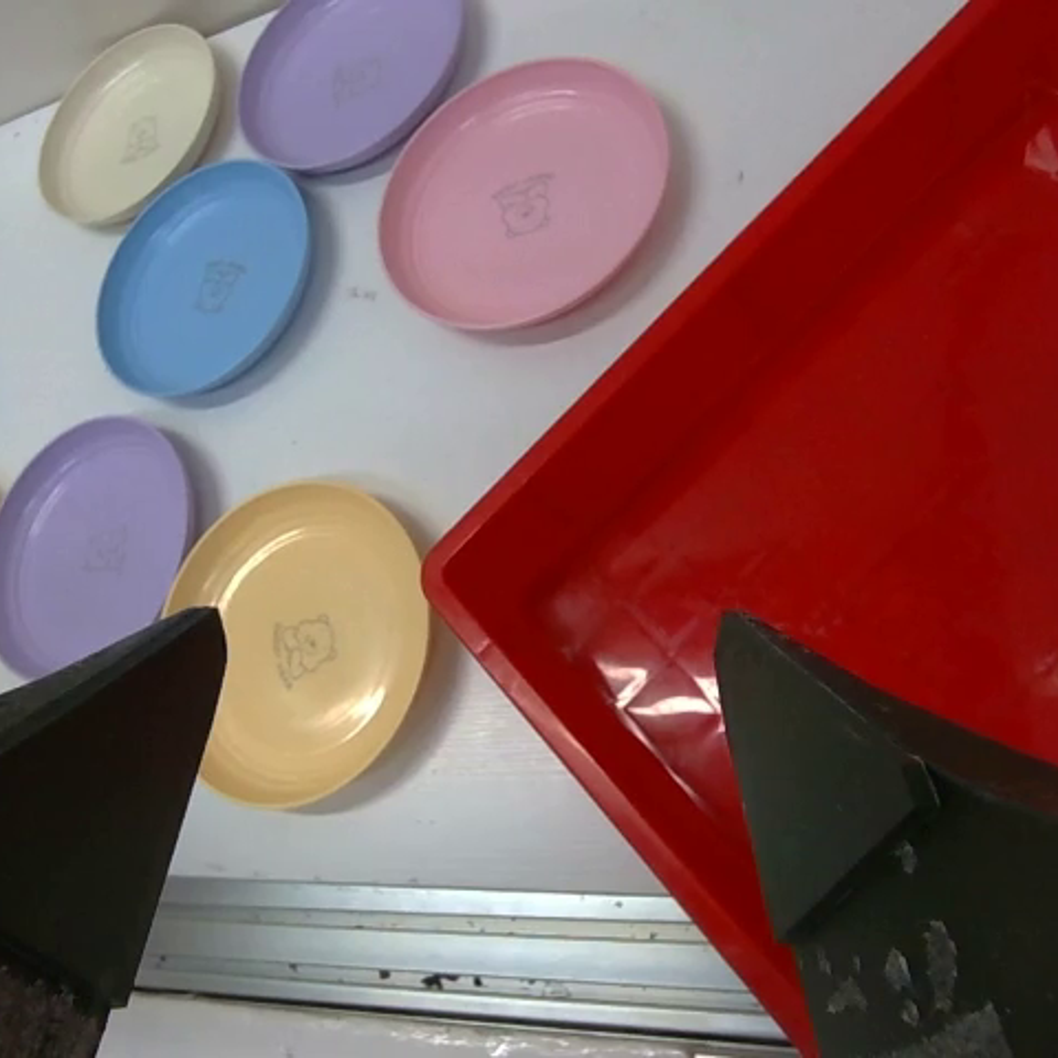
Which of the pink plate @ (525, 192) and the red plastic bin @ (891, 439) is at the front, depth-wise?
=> red plastic bin
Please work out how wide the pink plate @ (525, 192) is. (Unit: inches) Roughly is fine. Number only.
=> 8
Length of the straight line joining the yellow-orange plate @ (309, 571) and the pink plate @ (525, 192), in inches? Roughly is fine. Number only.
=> 11
